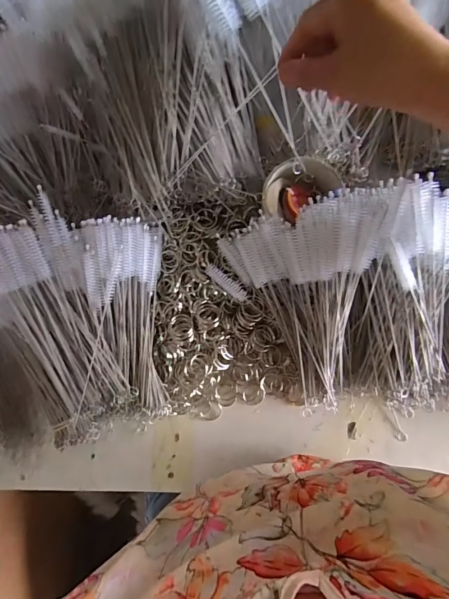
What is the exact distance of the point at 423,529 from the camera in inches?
7.90

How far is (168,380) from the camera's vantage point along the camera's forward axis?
38.9 centimetres

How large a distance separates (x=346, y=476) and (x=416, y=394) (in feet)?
0.489

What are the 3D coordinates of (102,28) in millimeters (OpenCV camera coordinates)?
(-113, -250, 320)

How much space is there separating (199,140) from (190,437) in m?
0.323

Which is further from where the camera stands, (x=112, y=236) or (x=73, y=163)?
(x=73, y=163)

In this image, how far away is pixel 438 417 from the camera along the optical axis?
37.8 cm

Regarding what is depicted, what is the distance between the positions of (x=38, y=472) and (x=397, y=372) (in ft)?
1.356

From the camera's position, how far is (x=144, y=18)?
12.06 inches

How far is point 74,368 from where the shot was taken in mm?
362

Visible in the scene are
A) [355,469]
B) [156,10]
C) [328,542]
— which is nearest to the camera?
[328,542]

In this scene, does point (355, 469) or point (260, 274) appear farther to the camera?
point (260, 274)

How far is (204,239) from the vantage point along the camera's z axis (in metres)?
0.373

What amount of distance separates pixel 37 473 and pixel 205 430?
20.2cm

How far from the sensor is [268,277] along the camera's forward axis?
343 millimetres

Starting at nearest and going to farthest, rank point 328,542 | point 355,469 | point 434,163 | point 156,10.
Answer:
1. point 328,542
2. point 355,469
3. point 156,10
4. point 434,163

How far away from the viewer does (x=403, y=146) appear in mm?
379

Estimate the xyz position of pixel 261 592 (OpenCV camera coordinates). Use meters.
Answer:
(0.019, 0.151, 0.178)

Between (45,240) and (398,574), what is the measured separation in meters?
0.367

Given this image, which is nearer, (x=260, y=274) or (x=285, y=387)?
(x=260, y=274)

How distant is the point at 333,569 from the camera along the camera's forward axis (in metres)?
0.194

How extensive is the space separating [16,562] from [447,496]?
80.9 centimetres

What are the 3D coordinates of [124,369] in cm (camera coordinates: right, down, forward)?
(-10.6, 7.4, 36.7)
